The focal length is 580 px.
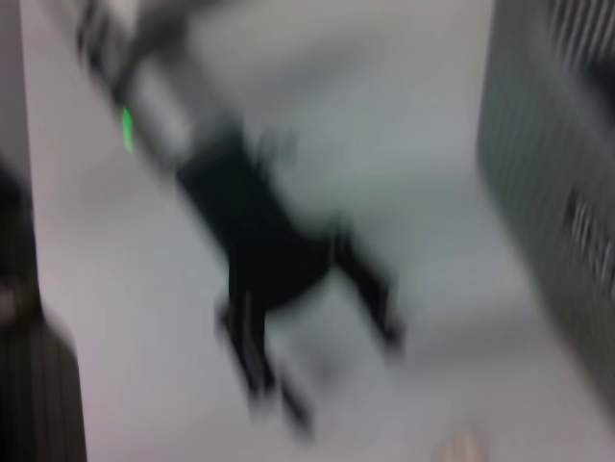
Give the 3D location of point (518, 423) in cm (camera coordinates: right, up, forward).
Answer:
(12.7, -11.7, 36.5)

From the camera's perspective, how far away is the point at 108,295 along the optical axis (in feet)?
1.50

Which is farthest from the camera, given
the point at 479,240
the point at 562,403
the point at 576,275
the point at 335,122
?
the point at 335,122

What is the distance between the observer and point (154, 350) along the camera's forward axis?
0.43 metres

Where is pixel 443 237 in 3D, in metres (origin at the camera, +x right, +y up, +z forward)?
(0.098, -0.002, 0.439)

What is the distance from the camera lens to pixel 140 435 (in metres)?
0.40

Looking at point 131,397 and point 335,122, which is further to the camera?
point 335,122

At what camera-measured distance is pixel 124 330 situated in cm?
44.1

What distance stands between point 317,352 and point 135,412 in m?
0.13

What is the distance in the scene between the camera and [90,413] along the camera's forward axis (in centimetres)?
41.1

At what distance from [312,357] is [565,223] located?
191mm

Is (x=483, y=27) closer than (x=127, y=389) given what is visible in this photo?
No

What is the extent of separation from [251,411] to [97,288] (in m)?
0.17

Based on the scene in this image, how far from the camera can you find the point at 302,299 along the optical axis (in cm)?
32.9

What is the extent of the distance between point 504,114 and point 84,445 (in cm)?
35.6

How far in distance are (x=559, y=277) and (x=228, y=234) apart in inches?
7.38

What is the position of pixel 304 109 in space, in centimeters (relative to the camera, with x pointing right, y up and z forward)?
(-0.8, 11.2, 52.5)

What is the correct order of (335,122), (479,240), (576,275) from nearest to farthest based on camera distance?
(576,275), (479,240), (335,122)

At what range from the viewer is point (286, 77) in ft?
1.80

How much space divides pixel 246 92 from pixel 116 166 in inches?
5.34

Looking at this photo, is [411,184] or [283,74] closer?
[411,184]

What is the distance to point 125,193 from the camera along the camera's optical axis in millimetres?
508

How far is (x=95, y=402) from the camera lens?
415 mm
